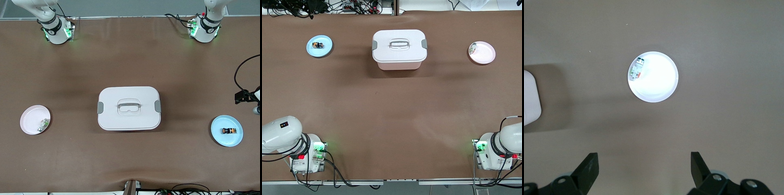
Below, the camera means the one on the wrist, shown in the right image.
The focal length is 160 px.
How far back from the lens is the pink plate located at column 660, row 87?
Approximately 59 cm.
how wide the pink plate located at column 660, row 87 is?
Looks like 19 cm.
